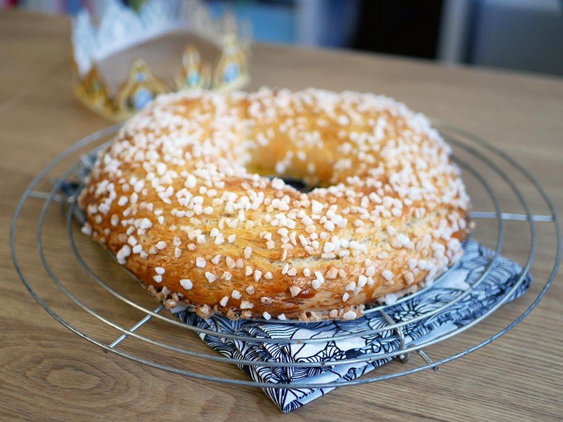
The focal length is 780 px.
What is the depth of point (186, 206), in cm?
44.8
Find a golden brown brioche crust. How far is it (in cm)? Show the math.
Pixel: (276, 226)
Edge pixels: (79, 201), (468, 206)
Size in the image = √((468 - 79)² + (206 - 201)²) = 389 px
Real size ≈ 23.0 cm
Distance from the camera = focal length × real size / size in the image = 780 × 23.0 / 389 = 46.1 cm
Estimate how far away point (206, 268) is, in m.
0.429
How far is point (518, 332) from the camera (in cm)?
44.8
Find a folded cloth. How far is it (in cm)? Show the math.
Pixel: (369, 322)
Edge pixels: (240, 367), (530, 279)
Size in the image = √((530 - 240)² + (367 - 279)²) = 303 px
Real size ≈ 16.8 cm
Distance from the camera = focal length × real size / size in the image = 780 × 16.8 / 303 = 43.2 cm
